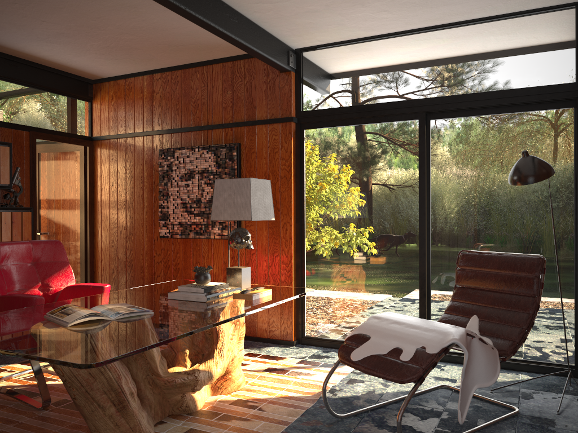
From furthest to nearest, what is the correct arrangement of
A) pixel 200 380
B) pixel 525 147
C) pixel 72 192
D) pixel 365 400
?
1. pixel 72 192
2. pixel 525 147
3. pixel 365 400
4. pixel 200 380

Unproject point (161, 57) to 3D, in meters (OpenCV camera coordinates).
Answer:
(-1.17, -1.46, 4.58)

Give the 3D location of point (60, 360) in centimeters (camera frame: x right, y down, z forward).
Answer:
(-78, 49, 170)

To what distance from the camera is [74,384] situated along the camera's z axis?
2.21 metres

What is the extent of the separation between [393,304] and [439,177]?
107 cm

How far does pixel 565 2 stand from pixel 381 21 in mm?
1239

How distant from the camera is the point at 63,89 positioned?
5.02m

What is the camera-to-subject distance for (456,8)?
3516 millimetres

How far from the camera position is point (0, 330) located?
2156 mm

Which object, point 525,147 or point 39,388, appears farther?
point 525,147

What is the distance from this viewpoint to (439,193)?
12.7 feet

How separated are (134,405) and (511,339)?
2.06 meters

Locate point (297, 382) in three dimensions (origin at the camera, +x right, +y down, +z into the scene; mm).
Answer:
(54, 1104, 3325)

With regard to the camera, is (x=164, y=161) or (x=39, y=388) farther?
(x=164, y=161)

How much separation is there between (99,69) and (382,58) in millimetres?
2799

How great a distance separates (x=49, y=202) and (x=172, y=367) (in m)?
3.27

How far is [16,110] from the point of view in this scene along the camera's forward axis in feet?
15.1

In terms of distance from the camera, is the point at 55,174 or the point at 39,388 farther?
the point at 55,174

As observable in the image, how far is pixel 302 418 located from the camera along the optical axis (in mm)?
2768

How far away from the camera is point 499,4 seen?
136 inches

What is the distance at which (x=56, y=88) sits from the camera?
195 inches

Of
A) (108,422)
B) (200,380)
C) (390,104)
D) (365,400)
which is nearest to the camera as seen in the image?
(108,422)

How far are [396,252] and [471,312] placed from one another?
37.2 inches
